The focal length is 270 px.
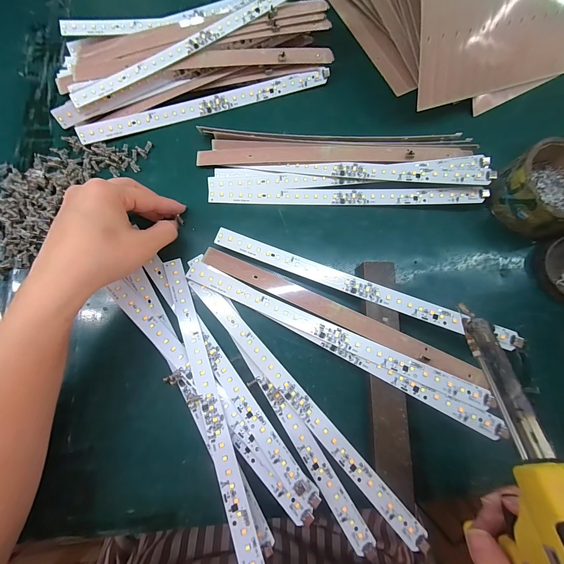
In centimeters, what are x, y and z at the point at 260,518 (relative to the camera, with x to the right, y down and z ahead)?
(-1.7, 18.8, 21.5)

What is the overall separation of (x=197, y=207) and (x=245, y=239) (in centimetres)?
6.6

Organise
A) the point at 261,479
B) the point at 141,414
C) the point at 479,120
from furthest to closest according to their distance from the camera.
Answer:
the point at 479,120 → the point at 141,414 → the point at 261,479

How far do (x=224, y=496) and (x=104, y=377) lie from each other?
0.15m

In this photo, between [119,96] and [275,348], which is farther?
[119,96]

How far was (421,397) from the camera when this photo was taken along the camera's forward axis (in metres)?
0.23

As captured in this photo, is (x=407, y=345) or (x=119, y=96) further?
(x=119, y=96)

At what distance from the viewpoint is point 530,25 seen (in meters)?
0.28

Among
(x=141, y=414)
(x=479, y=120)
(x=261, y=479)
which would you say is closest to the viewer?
(x=261, y=479)

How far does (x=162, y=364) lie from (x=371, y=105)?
0.36 metres

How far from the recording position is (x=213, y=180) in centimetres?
28.6

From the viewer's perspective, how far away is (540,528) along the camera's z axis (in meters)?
0.14

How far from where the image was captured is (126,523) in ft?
0.73

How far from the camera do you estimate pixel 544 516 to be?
137mm

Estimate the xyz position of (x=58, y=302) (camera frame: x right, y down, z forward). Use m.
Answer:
(-0.150, 0.014, 0.181)

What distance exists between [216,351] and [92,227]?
0.459 feet

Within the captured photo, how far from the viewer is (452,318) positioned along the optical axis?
24.3cm

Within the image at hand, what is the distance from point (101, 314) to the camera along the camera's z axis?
0.26 meters

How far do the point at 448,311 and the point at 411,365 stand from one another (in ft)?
0.20

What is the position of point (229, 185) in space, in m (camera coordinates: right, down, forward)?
(-0.055, -0.102, 0.287)

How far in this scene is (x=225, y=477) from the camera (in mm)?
215

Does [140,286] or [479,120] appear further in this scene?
[479,120]

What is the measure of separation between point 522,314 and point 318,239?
0.21 metres
